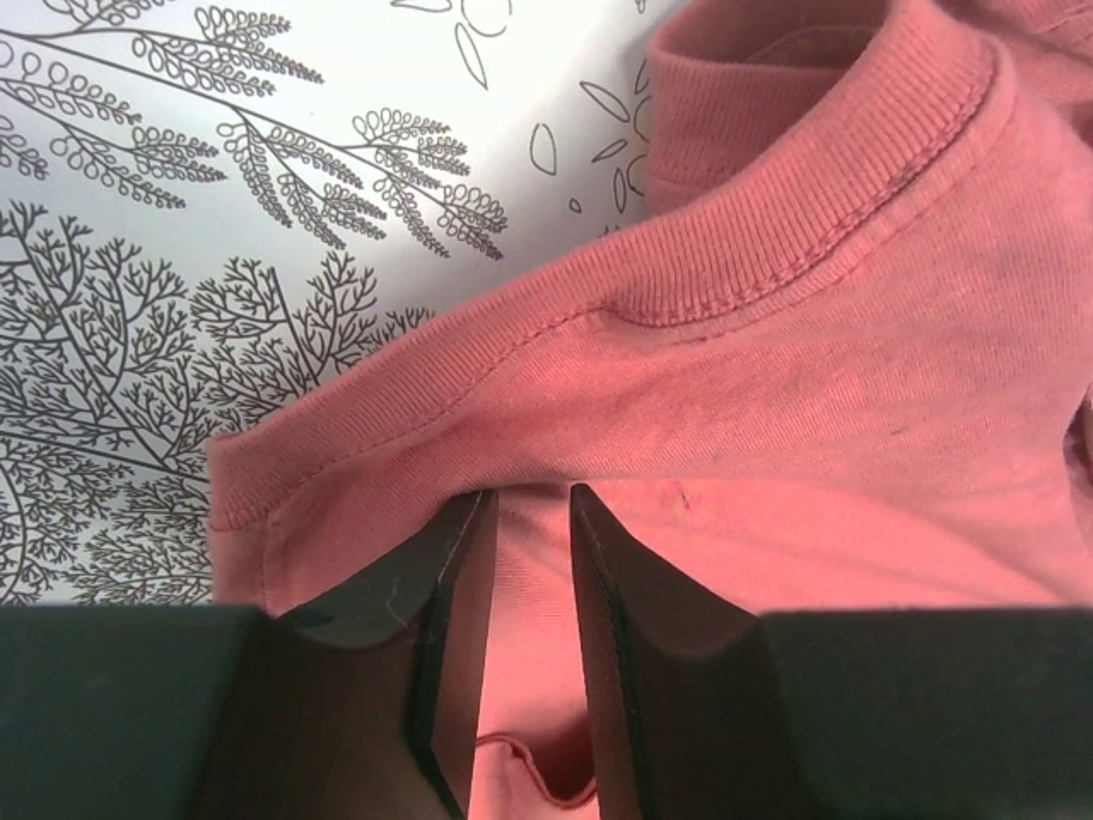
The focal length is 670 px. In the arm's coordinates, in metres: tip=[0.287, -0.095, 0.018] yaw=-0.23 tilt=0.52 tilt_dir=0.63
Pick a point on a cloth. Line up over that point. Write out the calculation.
Cloth: at (813, 376)
Going straight down, the gripper lands at: (523, 491)
Error right in the picture ≈ 0.056 m
Error up in the picture ≈ 0.029 m
Picture right, in the arm's axes = (cos(yaw), sin(yaw)) = (cos(-0.23), sin(-0.23)) = (0.974, -0.228)
Picture up, in the arm's axes = (-sin(yaw), cos(yaw)) = (0.228, 0.974)
Move = error right × picture right + error up × picture up = 0.056 × (0.974, -0.228) + 0.029 × (0.228, 0.974) = (0.061, 0.015) m
Target = tip + move = (0.287, -0.095) + (0.061, 0.015) = (0.348, -0.080) m
Length of the move = √(0.061² + 0.015²) = 0.063 m
Already lined up (within 0.02 m)? 0.063 ≥ 0.02, so no
